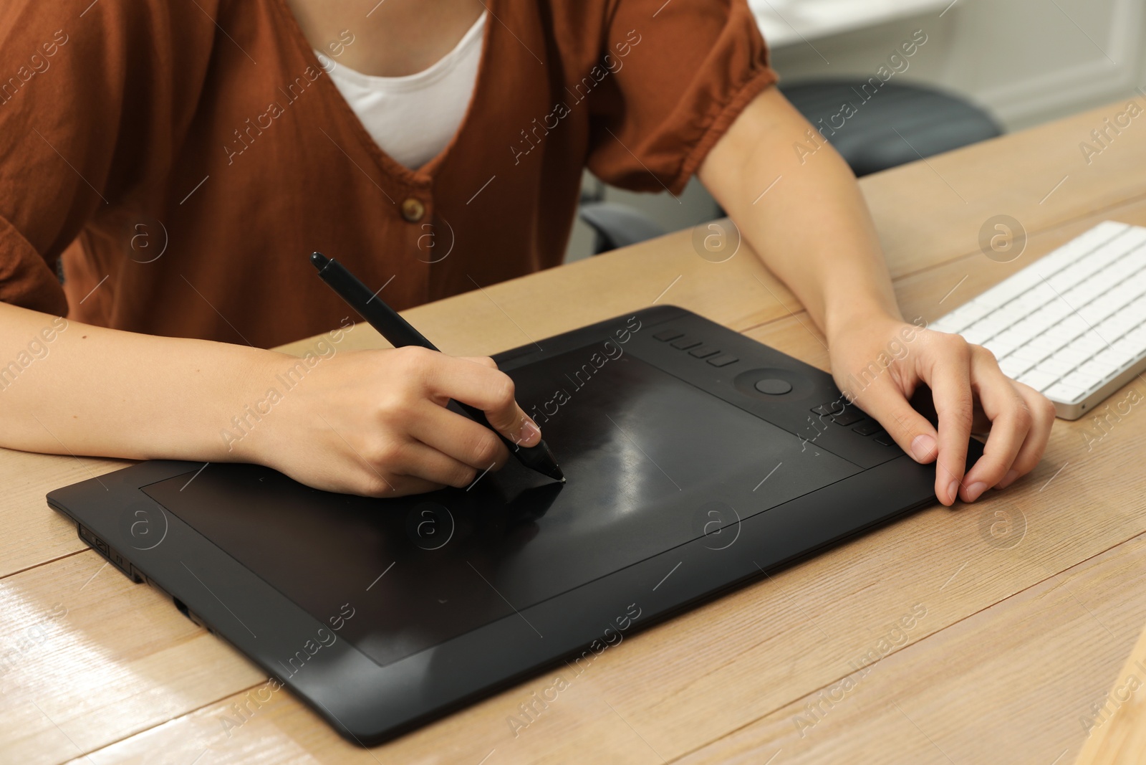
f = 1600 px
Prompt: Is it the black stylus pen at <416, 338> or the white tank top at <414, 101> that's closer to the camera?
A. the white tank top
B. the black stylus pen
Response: B. the black stylus pen

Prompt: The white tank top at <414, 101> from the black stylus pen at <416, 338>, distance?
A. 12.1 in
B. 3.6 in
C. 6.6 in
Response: A. 12.1 in

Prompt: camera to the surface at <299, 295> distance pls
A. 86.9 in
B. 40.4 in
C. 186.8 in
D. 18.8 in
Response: B. 40.4 in

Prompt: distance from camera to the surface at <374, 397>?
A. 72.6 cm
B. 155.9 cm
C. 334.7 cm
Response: A. 72.6 cm

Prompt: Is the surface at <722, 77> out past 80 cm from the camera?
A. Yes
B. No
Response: A. Yes

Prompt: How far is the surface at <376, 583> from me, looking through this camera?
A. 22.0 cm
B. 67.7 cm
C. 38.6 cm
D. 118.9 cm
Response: B. 67.7 cm

